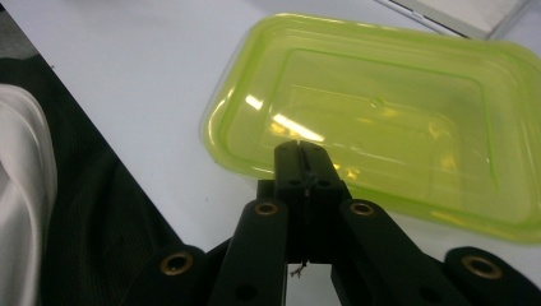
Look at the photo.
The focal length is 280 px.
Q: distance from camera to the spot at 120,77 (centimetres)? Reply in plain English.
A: From where the picture was taken, the spot at 120,77 is about 21.6cm away.
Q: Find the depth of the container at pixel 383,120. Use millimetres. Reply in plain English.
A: The distance from the camera to the container at pixel 383,120 is 182mm.
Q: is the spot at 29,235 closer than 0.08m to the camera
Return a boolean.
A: False
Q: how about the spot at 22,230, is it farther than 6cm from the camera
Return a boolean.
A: True
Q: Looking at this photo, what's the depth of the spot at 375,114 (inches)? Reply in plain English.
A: The spot at 375,114 is at a depth of 7.2in.
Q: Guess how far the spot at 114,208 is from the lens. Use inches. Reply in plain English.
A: Seen from the camera, the spot at 114,208 lies at a depth of 6.5in.
